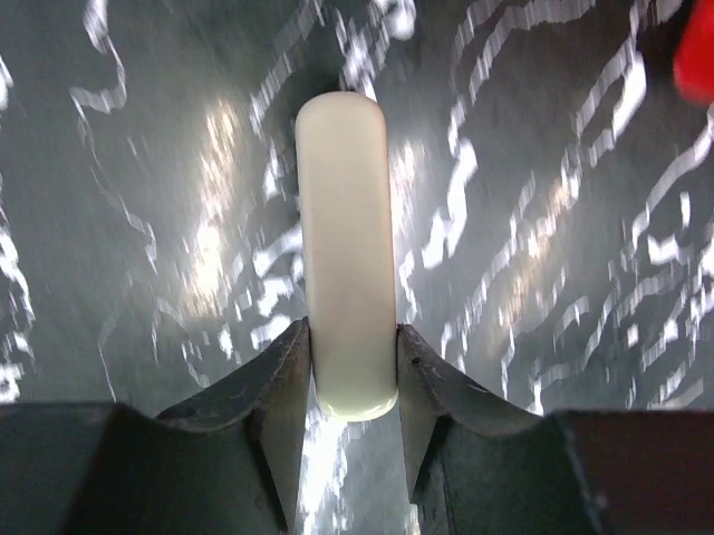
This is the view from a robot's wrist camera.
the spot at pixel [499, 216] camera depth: 0.19 meters
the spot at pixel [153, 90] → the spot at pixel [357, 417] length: 0.14 meters
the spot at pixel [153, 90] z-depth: 0.16 meters
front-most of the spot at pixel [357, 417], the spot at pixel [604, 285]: the spot at pixel [357, 417]
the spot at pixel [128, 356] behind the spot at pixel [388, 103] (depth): 0.03 meters
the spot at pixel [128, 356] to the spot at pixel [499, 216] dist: 0.18 meters
